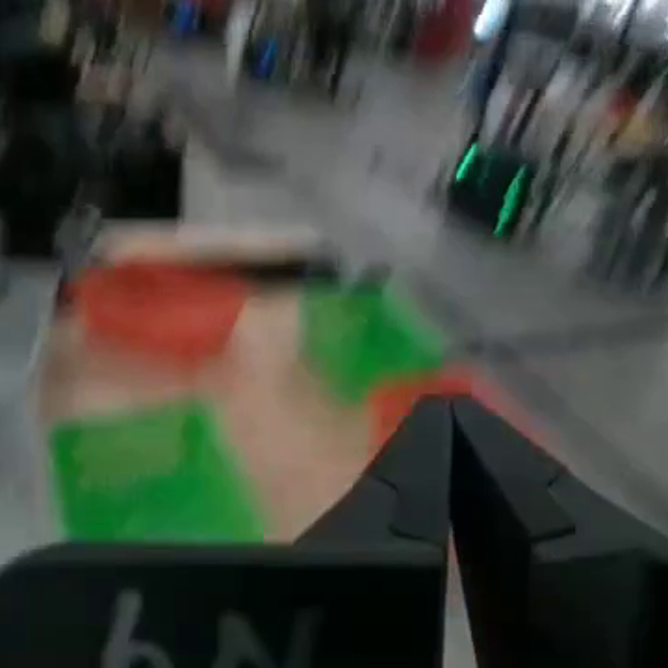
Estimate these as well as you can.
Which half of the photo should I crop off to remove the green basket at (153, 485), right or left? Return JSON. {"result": "left"}
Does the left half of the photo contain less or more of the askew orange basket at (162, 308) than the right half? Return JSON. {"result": "more"}
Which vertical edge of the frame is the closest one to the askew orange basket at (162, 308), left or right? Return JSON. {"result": "left"}
